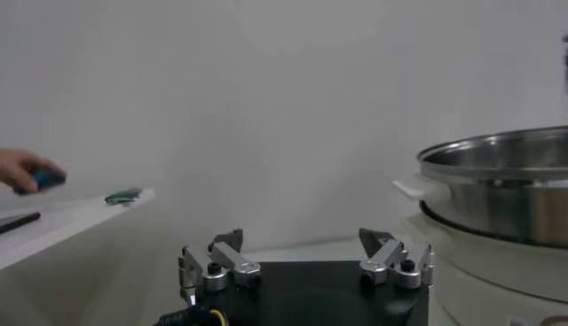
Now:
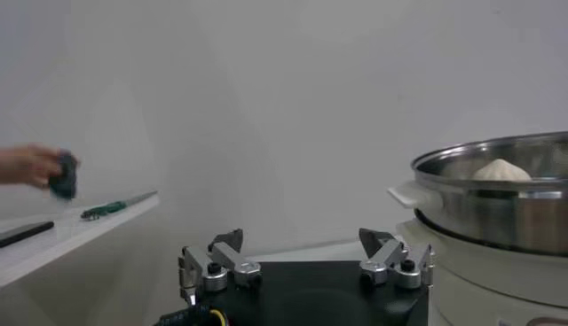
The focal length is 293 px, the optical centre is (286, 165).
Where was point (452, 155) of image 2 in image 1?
[459, 148]
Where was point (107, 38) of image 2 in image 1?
[104, 27]
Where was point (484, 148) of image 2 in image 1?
[492, 142]
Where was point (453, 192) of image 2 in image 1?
[461, 183]
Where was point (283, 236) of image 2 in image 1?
[282, 232]
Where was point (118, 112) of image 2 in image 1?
[114, 103]
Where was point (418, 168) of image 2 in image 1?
[424, 160]
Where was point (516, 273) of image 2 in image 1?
[530, 268]
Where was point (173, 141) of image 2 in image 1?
[170, 133]
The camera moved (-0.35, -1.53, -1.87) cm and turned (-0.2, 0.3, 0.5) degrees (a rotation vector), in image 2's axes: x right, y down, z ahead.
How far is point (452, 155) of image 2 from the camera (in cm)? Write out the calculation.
Same point in image 1: (459, 148)
Lens distortion: small
With the camera's turn undone = (459, 148) rotated by (0.2, -0.3, -0.5) degrees = (457, 146)
Shift in y = 146 - 155 = -9 px, too small to triangulate
Estimated depth ≈ 48.4 cm
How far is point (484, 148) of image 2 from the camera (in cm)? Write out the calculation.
Same point in image 1: (492, 142)
Lens distortion: small
With the camera's turn undone = (492, 142) rotated by (0.2, -0.3, -0.5) degrees = (490, 139)
Shift in y = 139 - 148 = -9 px, too small to triangulate
Estimated depth ≈ 49.2 cm
